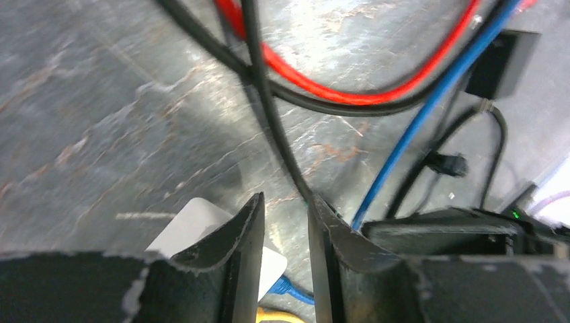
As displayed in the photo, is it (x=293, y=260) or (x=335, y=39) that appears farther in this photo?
(x=293, y=260)

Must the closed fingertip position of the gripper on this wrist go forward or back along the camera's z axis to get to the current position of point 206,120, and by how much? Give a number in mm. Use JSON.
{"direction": "back", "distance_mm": 25}

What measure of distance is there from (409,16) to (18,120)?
0.607 feet

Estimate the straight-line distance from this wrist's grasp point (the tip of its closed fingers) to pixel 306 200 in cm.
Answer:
3.5

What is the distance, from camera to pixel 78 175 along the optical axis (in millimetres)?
106

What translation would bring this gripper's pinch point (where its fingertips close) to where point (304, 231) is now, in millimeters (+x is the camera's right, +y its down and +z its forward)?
(12, 30, 54)

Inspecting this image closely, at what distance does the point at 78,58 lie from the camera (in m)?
0.091

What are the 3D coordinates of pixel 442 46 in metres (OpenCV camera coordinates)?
(0.104, -0.079, 0.196)

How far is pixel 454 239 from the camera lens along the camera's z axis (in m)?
0.177

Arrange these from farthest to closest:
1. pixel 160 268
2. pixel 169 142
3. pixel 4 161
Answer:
pixel 169 142 → pixel 4 161 → pixel 160 268

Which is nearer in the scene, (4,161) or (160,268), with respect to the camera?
(160,268)

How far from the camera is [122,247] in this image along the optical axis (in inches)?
5.12

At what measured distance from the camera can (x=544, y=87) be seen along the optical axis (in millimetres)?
356

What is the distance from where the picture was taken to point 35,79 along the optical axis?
8.8cm

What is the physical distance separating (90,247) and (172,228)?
0.033 metres

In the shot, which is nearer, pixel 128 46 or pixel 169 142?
pixel 128 46

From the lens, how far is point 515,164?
442mm

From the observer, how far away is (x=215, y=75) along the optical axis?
0.118 metres

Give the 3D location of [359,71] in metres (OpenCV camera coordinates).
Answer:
(0.039, -0.051, 0.164)

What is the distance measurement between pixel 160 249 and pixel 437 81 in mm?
212

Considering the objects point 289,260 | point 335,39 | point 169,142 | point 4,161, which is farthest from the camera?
point 289,260

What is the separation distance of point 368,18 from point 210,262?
5.56 inches

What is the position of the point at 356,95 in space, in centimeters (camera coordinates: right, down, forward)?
(3.8, -3.8, 16.5)

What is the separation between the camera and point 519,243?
0.166m

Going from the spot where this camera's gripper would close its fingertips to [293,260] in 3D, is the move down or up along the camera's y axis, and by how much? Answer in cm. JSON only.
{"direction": "down", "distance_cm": 5.3}

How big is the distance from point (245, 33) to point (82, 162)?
7.7 centimetres

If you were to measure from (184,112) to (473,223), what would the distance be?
0.563 ft
